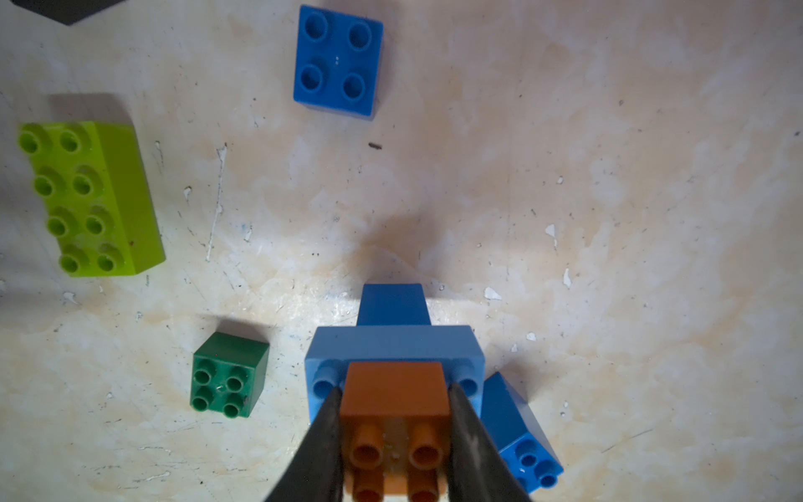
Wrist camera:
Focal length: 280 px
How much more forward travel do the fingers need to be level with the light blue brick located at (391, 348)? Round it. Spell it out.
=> One centimetre
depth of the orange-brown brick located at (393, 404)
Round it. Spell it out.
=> Eight centimetres
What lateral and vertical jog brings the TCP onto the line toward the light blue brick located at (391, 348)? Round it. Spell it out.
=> Left: zero centimetres, up: one centimetre
